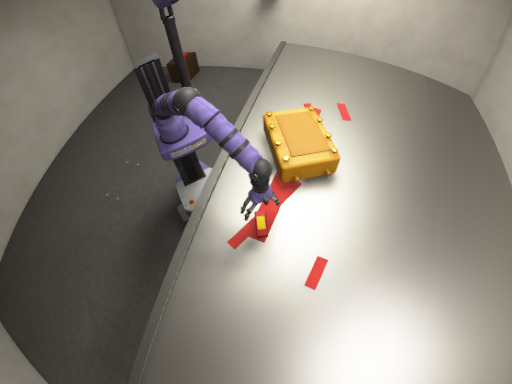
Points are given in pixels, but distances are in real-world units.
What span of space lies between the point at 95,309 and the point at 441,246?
2.468 metres

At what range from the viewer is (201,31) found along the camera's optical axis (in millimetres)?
2732

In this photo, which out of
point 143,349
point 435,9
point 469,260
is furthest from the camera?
point 435,9

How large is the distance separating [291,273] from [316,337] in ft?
0.932

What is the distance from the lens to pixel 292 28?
241.9 cm

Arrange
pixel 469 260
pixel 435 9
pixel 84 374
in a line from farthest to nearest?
1. pixel 435 9
2. pixel 84 374
3. pixel 469 260

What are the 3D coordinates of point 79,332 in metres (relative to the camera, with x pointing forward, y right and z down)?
(1.331, -1.527, 1.216)

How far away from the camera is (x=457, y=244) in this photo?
87.3cm

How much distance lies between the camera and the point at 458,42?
5.392 ft

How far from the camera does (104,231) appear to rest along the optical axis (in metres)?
1.843

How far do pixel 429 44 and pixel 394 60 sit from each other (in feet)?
1.819

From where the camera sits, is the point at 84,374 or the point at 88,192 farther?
the point at 88,192

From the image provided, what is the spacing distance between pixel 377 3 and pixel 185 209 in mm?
2974

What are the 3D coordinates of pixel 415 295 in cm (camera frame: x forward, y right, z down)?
(78.4, 70.4, 45.7)

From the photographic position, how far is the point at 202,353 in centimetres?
73.3

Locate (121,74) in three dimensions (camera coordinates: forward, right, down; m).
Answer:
(3.302, -2.409, -2.105)

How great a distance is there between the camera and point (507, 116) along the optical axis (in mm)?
1418

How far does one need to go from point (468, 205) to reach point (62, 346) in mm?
3310

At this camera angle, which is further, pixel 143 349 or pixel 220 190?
pixel 220 190

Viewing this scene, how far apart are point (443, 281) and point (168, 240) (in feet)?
6.206

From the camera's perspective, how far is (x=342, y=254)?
36.21 inches

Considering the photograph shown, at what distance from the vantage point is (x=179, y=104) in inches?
25.80

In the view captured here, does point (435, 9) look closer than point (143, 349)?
No
